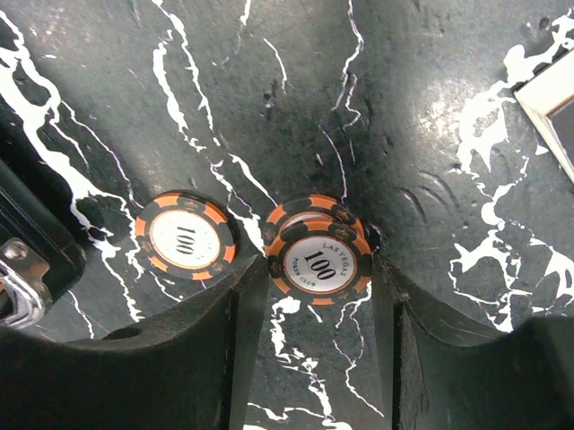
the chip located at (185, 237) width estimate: 1.6 inches
